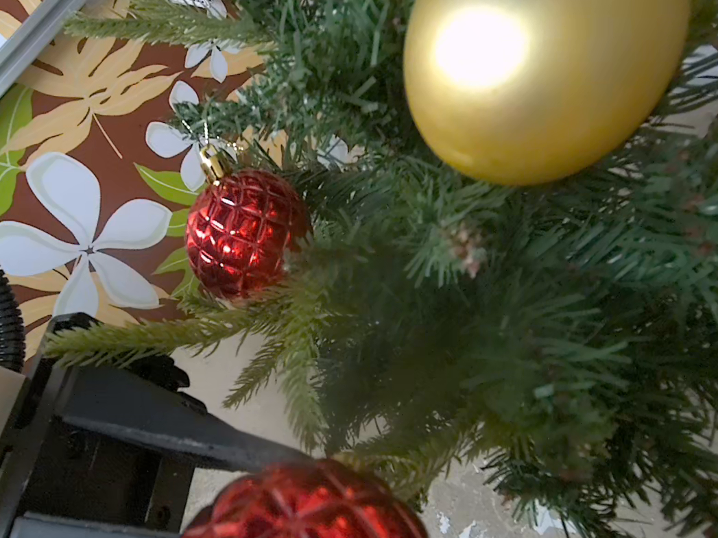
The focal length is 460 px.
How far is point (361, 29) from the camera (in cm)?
13.4
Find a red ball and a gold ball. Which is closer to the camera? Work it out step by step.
Red ball: at (247, 221), depth: about 18.1 cm
Gold ball: at (548, 20), depth: about 8.8 cm
Depths: 8.8 < 18.1
Answer: gold ball
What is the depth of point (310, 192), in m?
0.21
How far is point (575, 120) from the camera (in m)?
0.10
